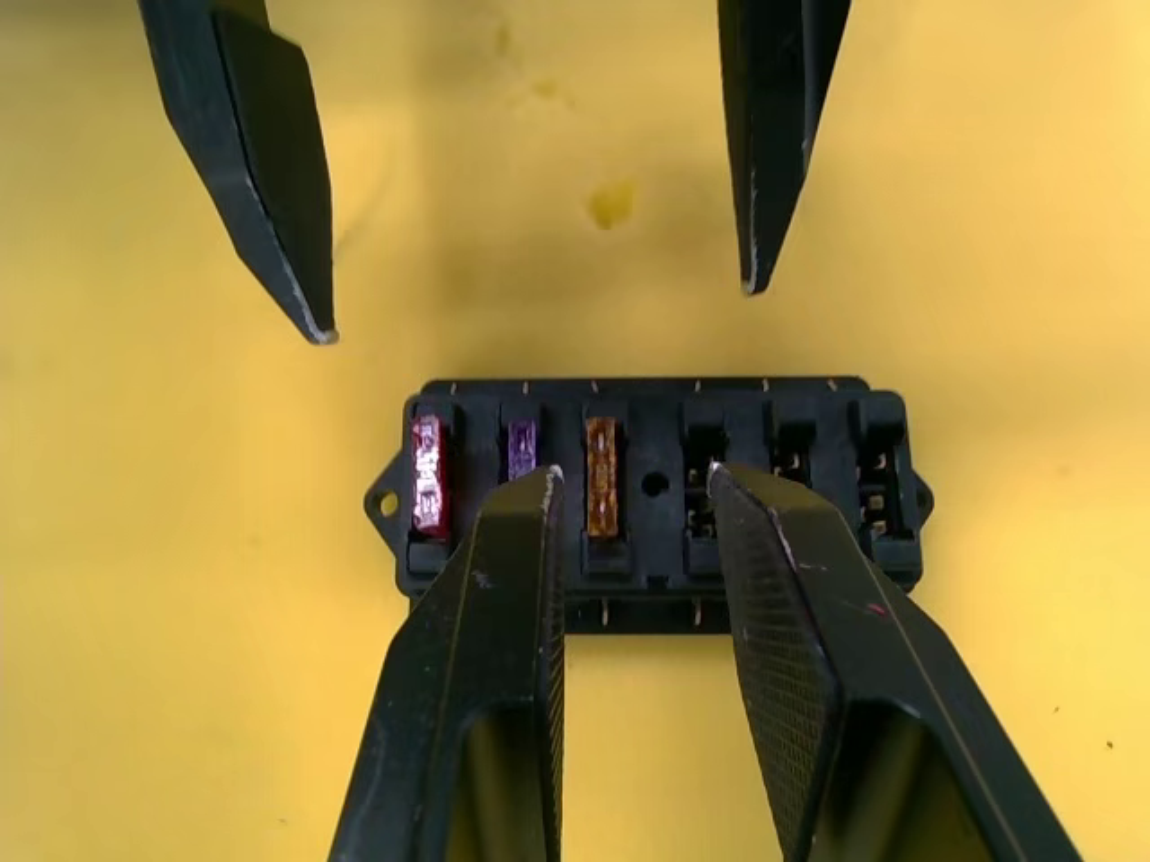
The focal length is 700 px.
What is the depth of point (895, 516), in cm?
11.8
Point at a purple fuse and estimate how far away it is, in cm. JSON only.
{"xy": [521, 431], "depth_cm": 12.2}
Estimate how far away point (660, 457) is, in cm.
12.2
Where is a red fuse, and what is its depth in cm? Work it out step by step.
Position in the image: (428, 439)
Edge pixels: (429, 417), (431, 535)
Apparent size = √((431 - 429)² + (535 - 417)²) = 118 px
Actual size ≈ 2.0 cm
Depth = focal length × actual size / apparent size = 700 × 2.0 / 118 = 11.9 cm
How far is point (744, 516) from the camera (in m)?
0.090
